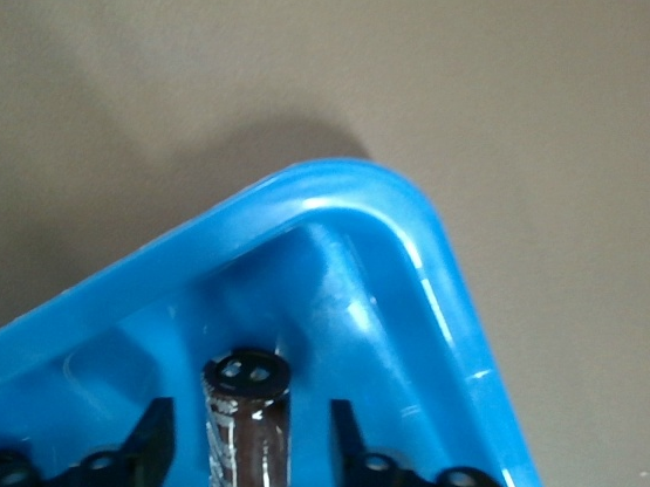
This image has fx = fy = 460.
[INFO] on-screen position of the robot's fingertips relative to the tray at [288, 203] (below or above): below
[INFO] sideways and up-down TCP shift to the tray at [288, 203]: 1.3 cm right, 8.2 cm up
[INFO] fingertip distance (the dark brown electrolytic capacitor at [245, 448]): 1.7 cm
